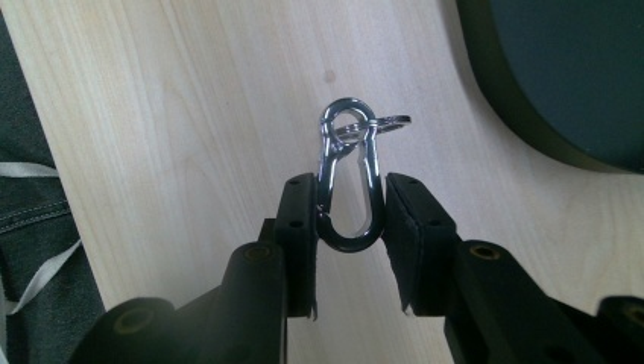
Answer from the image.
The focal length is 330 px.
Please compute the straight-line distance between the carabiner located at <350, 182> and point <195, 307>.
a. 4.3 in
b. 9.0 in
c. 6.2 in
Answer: a. 4.3 in
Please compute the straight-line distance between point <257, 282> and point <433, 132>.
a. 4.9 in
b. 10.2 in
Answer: a. 4.9 in
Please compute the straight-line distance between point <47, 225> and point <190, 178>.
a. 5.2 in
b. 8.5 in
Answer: a. 5.2 in
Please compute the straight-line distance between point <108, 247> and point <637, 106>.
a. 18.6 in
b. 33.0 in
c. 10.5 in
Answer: c. 10.5 in
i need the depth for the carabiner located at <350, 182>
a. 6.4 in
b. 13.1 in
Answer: a. 6.4 in
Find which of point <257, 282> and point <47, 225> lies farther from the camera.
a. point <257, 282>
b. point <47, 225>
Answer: b. point <47, 225>
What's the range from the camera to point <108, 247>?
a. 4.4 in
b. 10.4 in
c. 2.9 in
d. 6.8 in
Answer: d. 6.8 in
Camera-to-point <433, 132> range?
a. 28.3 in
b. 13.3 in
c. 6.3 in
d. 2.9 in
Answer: c. 6.3 in
